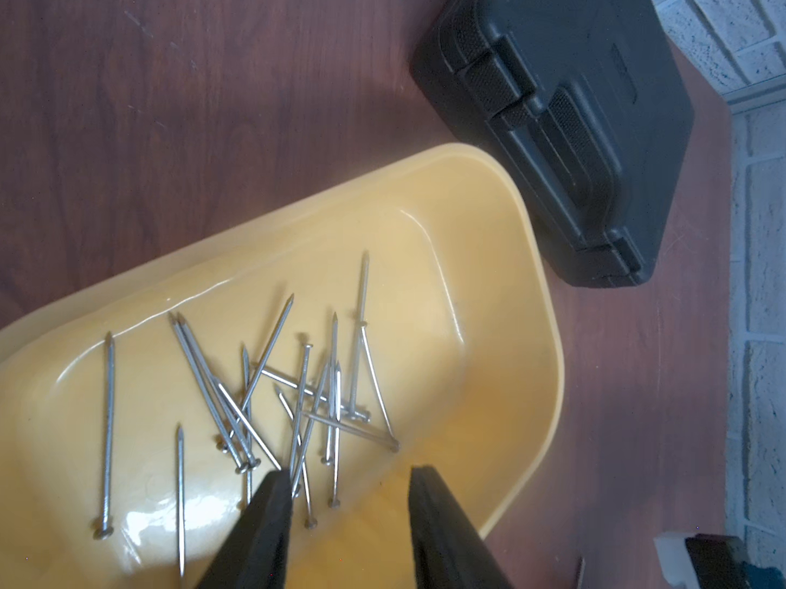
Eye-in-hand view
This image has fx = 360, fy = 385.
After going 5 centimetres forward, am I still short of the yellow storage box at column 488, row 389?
yes
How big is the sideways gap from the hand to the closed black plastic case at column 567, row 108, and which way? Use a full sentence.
To line the gripper up with the closed black plastic case at column 567, row 108, it needs to move 13.4 centimetres right.
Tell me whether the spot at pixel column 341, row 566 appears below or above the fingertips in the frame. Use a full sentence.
The spot at pixel column 341, row 566 appears below the fingertips in the frame.
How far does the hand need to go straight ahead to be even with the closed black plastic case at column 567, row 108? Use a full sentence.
The approach-axis offset between the TCP and the closed black plastic case at column 567, row 108 is 18.3 centimetres.
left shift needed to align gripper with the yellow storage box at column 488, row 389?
no
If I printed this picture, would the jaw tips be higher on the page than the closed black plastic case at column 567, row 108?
No.
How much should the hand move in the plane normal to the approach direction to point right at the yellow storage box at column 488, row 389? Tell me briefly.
It's 8.4 centimetres right and 7.3 centimetres down.
